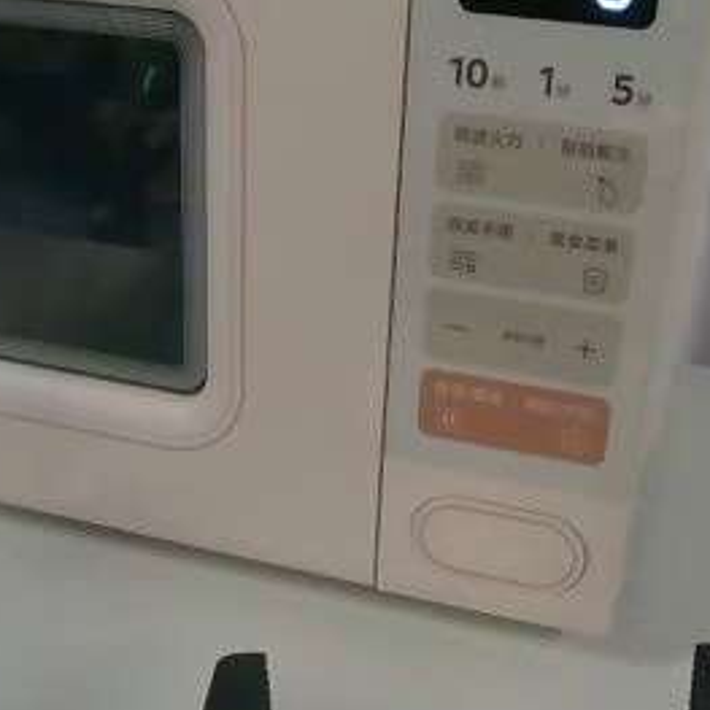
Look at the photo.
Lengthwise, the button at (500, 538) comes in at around 5.6 cm.
